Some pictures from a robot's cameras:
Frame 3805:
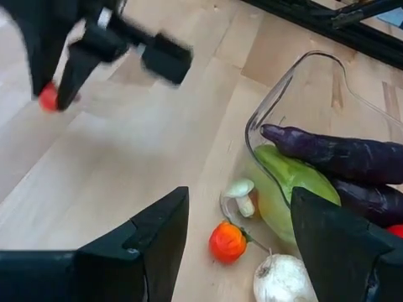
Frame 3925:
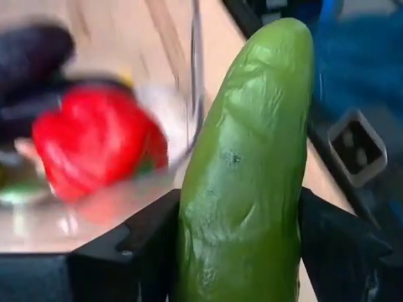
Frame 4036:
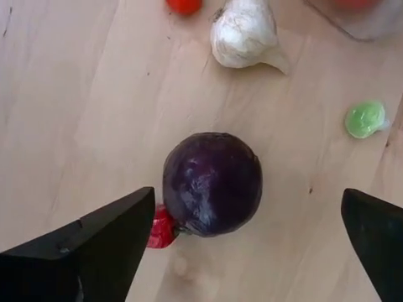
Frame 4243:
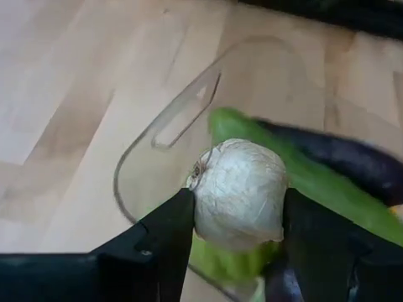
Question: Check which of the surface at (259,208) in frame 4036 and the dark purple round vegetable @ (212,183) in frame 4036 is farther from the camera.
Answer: the surface at (259,208) in frame 4036

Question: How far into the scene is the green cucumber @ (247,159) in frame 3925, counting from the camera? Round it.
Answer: approx. 0.08 m

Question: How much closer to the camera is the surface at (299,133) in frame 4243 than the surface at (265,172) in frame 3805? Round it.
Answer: 0.03 m

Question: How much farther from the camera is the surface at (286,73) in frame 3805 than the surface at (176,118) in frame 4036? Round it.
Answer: 0.20 m

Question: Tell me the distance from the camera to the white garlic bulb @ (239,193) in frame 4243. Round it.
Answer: approx. 0.09 m

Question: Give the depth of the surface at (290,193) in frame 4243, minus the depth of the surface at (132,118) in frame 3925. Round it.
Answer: -0.07 m

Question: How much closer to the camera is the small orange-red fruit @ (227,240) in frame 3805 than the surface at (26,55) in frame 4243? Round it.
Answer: 0.10 m

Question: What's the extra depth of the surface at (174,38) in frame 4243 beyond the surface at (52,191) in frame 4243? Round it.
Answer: approx. 0.11 m

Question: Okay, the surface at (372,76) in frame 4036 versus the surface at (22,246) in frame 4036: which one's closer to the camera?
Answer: the surface at (22,246) in frame 4036

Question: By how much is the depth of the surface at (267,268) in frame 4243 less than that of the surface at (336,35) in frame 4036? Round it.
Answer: 0.04 m

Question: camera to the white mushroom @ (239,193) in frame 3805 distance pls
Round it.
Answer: approx. 0.24 m

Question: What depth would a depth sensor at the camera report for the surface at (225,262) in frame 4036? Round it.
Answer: approx. 0.21 m

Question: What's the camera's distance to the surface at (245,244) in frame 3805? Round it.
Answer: approx. 0.22 m

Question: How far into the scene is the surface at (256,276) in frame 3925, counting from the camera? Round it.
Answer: approx. 0.08 m

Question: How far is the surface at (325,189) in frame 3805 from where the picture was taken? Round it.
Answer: approx. 0.22 m

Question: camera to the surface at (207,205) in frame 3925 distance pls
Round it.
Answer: approx. 0.08 m

